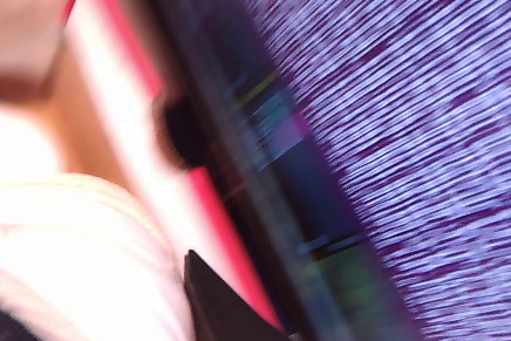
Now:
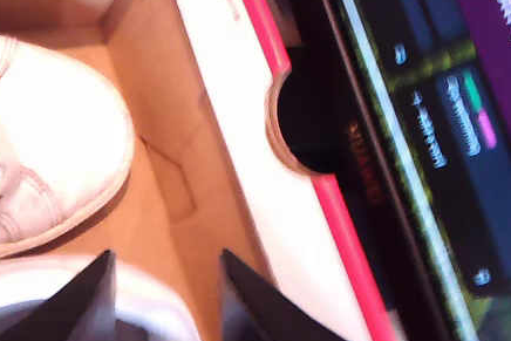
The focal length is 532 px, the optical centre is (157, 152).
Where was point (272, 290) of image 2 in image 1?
on the gripper
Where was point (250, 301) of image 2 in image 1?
on the gripper
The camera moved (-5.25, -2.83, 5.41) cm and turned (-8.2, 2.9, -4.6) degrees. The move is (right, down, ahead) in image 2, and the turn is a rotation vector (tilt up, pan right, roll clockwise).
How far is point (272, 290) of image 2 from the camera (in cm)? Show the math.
In image 1: it moves with the camera, so can't triangulate
Estimated depth ≈ 10.7 cm
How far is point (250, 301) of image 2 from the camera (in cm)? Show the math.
In image 1: it moves with the camera, so can't triangulate
Estimated depth ≈ 10.2 cm
